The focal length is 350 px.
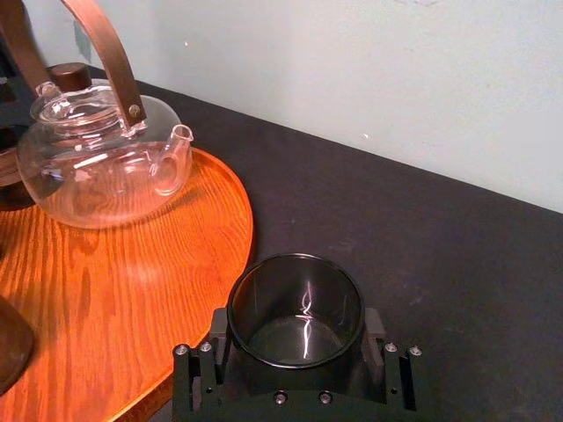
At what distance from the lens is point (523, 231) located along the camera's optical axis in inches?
11.01

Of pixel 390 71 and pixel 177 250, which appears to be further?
pixel 390 71

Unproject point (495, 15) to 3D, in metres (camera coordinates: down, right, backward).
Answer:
(-0.151, 0.160, -0.258)

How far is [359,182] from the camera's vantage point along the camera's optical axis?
1.136ft

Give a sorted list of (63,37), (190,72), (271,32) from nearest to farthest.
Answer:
1. (271,32)
2. (190,72)
3. (63,37)

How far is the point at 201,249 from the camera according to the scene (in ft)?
0.93

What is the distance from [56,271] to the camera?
0.28 meters

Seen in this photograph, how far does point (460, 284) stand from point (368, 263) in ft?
0.22

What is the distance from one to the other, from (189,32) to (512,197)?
1.469 feet

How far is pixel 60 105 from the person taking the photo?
0.28 metres

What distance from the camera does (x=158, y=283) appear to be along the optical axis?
25.9 cm

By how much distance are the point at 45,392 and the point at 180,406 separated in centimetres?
12.6

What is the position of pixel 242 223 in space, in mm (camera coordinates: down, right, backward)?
(6, -36, -302)

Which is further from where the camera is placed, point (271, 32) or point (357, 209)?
point (271, 32)

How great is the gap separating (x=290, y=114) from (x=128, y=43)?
36.0 centimetres

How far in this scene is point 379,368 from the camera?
0.492 ft

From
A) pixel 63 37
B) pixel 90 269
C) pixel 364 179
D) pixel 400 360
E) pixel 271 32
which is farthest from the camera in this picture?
pixel 63 37

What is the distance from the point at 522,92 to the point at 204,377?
30.7 cm

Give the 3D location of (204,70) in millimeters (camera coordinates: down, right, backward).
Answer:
(-212, -115, -502)

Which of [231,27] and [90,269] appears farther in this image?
[231,27]

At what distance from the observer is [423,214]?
305mm

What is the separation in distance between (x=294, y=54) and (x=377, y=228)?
22.5cm

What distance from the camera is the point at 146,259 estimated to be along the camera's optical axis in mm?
279
